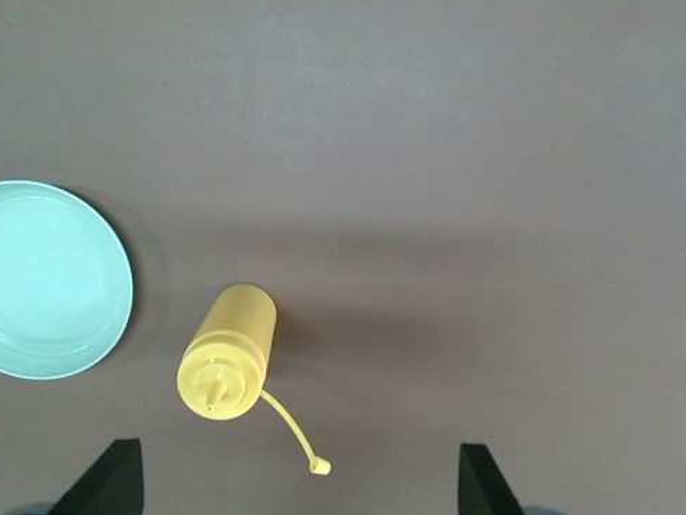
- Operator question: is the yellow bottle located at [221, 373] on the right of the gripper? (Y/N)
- N
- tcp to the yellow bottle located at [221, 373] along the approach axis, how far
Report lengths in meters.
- 0.212 m
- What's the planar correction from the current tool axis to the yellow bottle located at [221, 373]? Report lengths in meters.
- 0.071 m to the left; 0.046 m down
